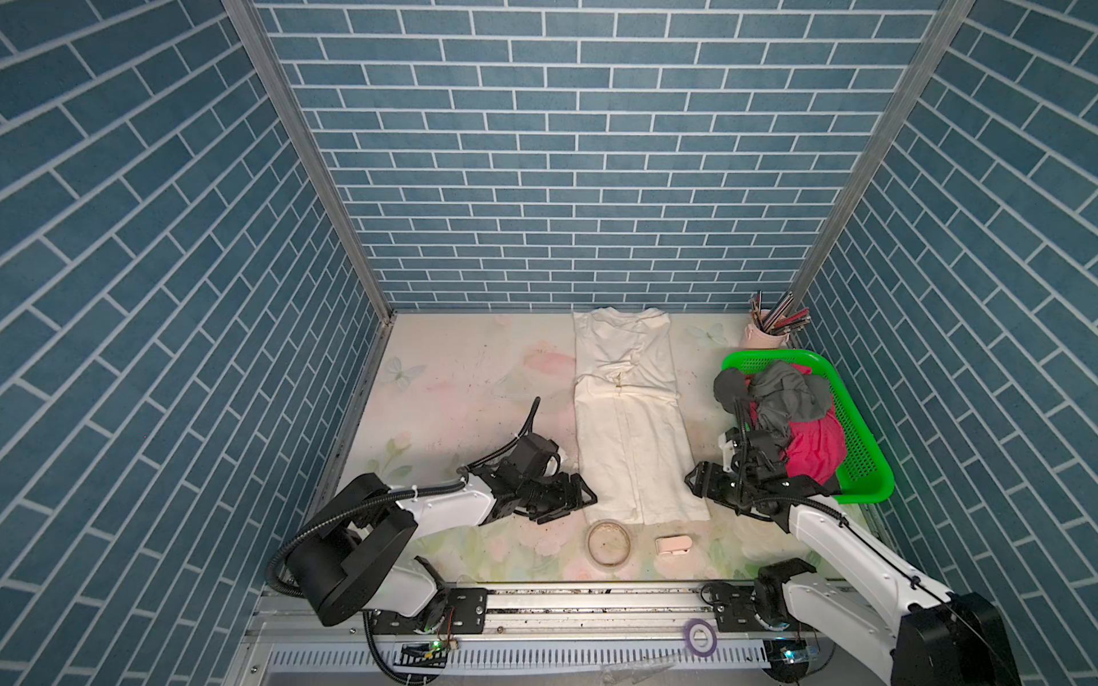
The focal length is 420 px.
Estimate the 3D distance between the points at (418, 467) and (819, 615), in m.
0.78
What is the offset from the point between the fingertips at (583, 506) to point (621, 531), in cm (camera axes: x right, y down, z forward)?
7.5, 4.4, -1.5
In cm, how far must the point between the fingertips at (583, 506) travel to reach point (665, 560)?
18.6
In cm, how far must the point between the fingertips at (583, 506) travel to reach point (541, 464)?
19.2
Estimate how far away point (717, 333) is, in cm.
120.2
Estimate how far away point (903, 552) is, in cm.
84.8
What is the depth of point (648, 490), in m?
0.90
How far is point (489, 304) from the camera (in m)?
1.27
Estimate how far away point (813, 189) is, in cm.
98.1
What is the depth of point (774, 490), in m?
0.63
